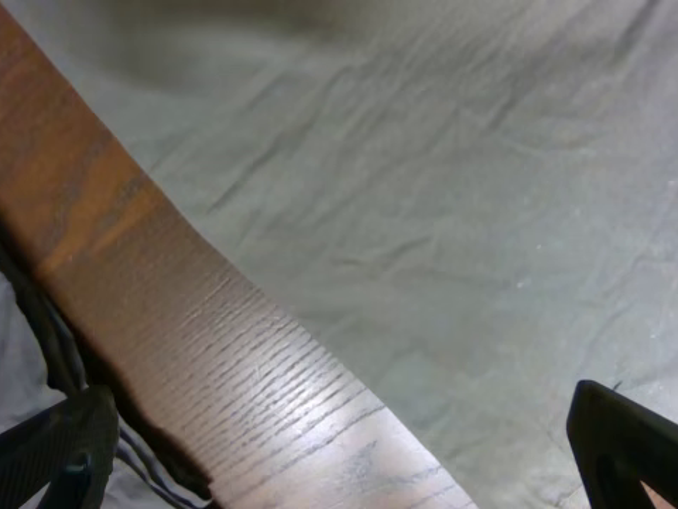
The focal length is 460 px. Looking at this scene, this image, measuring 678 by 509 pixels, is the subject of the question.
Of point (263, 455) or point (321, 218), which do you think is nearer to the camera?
point (321, 218)

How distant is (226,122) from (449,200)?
0.107m

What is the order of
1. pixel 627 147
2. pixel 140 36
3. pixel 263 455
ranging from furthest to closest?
pixel 263 455 > pixel 627 147 > pixel 140 36

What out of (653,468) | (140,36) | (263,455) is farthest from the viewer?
(263,455)

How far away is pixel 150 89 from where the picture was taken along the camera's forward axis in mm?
191

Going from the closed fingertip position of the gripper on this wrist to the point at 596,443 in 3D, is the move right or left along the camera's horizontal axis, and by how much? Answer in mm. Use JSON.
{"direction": "right", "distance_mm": 48}

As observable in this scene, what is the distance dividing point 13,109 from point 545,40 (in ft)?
0.790

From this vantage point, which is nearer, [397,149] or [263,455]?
[397,149]

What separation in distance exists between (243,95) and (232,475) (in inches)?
8.35

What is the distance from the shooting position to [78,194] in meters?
0.221

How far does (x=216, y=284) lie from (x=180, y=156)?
0.070m

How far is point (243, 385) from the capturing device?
0.254m

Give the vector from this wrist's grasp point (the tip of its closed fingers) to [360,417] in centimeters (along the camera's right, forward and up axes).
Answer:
(1.3, 17.0, -6.0)

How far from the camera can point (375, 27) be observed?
0.189 metres

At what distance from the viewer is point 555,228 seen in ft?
0.740

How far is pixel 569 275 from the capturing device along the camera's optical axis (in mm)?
235

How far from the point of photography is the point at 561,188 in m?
0.219

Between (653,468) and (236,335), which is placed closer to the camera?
(653,468)

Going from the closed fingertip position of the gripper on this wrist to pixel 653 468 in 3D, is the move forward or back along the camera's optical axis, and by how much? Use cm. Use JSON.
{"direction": "back", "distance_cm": 2.4}

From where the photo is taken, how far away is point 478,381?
25.4 centimetres

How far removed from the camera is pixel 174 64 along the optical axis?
18.8 cm

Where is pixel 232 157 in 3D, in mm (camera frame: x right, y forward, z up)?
(-47, 200, 42)

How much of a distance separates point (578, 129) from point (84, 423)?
22.0cm

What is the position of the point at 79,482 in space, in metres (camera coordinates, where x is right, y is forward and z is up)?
(-0.049, 0.085, -0.043)

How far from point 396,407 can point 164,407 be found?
0.129 meters

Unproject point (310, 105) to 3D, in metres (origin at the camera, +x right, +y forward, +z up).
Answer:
(-0.012, 0.195, 0.064)

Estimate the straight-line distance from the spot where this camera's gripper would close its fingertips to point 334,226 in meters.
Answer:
0.128
